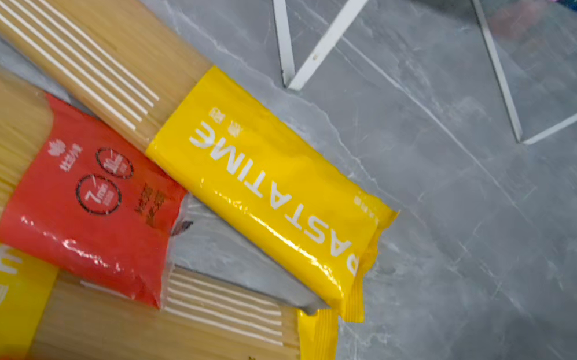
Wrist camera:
Question: depth from camera for the surface at 394,137
Measure in centimeters.
Answer: 36.4 centimeters

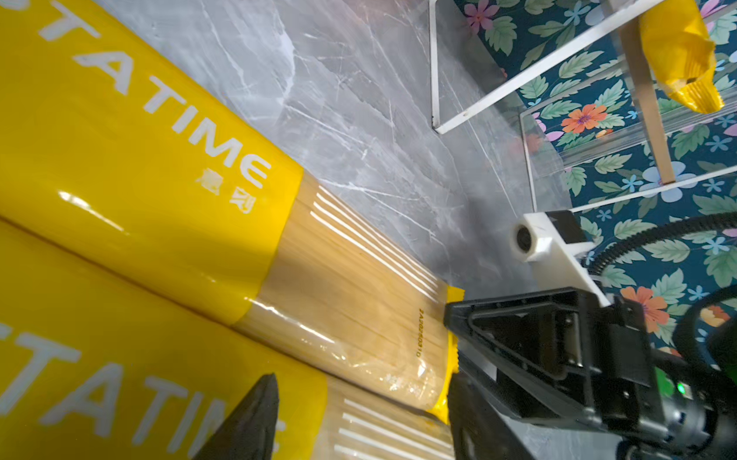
Question: depth from camera for the surface at 241,129
Measure in centimeters.
Answer: 13.0 centimeters

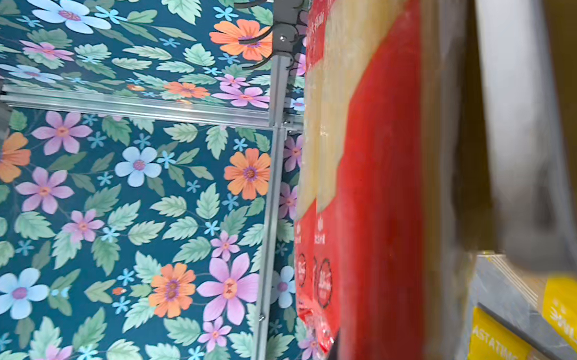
Question: depth from camera for the surface at 124,193
Measure in centimeters.
Answer: 93.0 centimeters

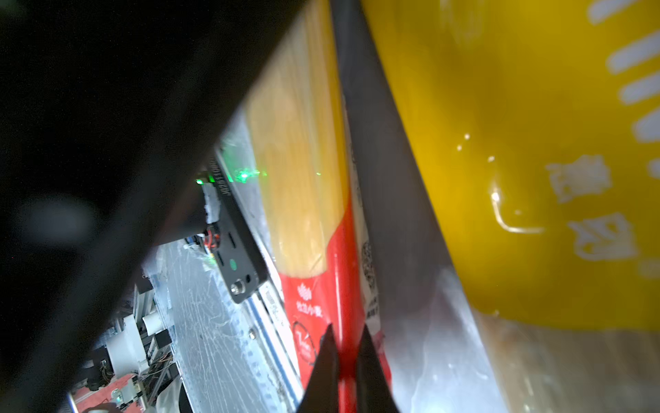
Question: depth from camera for the surface at 262,287
Measure in centimeters.
Answer: 20.4 centimeters

